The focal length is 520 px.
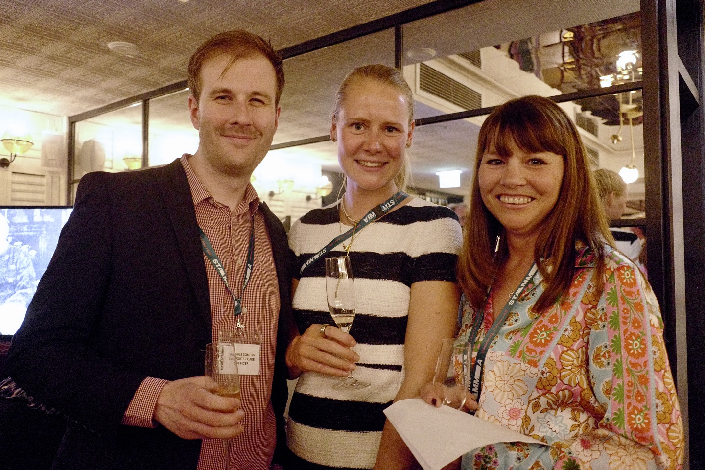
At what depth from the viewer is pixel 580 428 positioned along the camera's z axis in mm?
1223

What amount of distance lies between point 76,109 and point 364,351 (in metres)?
6.75

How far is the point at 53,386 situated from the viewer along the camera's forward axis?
4.02 ft

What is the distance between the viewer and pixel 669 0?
2.58 m

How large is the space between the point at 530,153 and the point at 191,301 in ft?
3.31

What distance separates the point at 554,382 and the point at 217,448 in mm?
909

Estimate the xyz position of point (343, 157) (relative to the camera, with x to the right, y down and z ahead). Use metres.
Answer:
(-0.03, -0.25, 1.67)

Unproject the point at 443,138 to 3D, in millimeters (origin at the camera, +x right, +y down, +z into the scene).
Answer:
(603, -642, 3461)

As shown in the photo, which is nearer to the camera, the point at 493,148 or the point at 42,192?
the point at 493,148

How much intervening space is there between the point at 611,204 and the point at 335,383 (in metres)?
1.89

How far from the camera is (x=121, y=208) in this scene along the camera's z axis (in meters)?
1.42

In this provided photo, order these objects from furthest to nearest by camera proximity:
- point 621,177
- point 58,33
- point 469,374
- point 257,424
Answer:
point 58,33 → point 621,177 → point 257,424 → point 469,374

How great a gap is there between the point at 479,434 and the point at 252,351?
2.06ft

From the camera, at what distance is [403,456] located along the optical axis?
1.39 metres

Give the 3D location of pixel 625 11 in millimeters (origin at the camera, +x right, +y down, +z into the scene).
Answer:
(1428, -1169, 2727)

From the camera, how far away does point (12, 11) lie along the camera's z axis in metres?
3.99

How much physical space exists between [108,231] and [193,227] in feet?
0.73

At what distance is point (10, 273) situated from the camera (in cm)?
316

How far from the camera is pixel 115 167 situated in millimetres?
6988

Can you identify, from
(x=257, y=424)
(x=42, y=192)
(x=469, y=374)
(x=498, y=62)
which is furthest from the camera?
(x=42, y=192)

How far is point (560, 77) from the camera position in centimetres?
298

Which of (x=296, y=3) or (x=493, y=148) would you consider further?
(x=296, y=3)

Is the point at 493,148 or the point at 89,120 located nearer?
the point at 493,148
